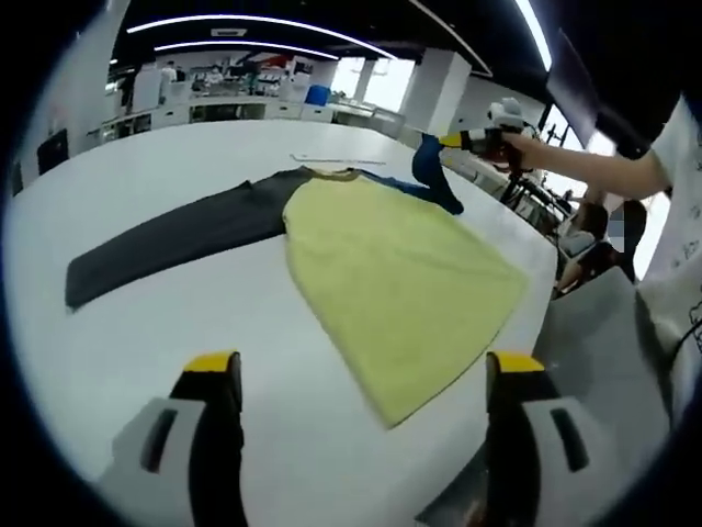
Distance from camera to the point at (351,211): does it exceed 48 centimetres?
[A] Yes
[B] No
B
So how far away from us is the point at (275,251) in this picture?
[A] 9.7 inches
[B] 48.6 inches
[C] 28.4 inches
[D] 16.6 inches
A
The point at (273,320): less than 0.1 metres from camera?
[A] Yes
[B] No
B
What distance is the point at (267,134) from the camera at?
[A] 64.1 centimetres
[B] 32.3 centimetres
A
